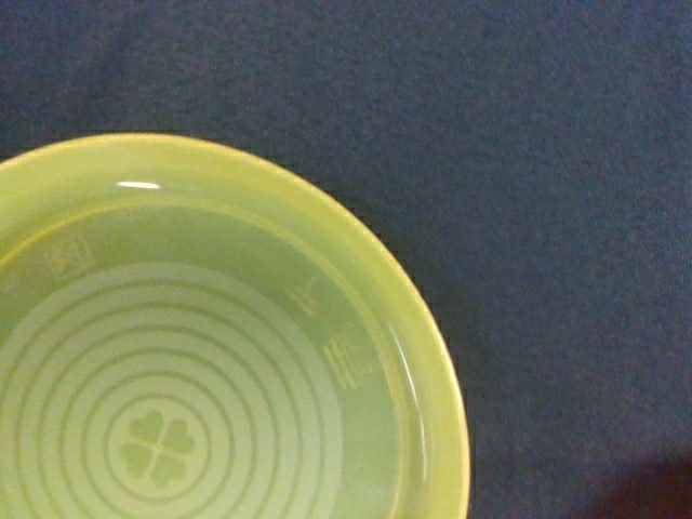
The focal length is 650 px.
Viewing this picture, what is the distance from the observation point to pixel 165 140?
18.7cm

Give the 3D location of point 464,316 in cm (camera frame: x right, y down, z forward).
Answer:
(3.7, 1.7, 20.6)

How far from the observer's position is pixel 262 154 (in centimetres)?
20.6

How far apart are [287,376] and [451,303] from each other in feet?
0.184

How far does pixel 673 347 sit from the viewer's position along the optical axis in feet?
0.673

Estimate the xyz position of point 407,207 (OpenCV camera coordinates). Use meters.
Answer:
(0.019, -0.017, 0.206)

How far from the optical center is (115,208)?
203 millimetres

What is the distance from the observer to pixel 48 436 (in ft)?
0.668

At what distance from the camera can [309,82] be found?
0.675 ft

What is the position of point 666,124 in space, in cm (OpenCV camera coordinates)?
(9.8, -4.2, 20.5)

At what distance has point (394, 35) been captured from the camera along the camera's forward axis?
0.205 m

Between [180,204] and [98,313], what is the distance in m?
0.042

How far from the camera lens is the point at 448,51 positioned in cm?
20.5

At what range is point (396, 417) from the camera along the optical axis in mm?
200

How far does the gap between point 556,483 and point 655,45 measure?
13.9 centimetres

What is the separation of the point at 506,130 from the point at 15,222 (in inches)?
6.04

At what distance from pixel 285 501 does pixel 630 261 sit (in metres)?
0.130

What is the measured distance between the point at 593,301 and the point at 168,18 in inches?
6.23
